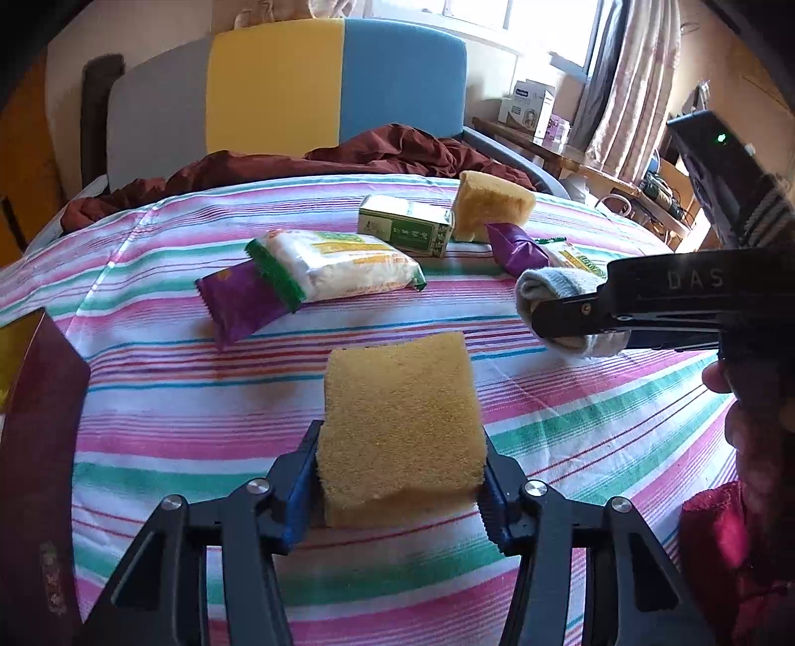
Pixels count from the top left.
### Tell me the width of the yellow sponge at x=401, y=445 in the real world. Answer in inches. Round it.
2 in

